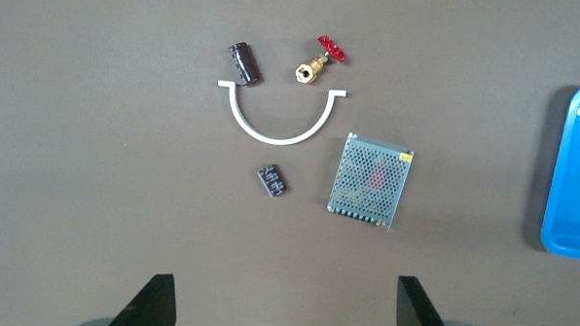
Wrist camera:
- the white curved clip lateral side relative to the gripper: Right.
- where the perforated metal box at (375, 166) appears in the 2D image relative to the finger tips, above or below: Above.
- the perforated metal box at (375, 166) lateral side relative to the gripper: Right.
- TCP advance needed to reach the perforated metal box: 16.2 inches.
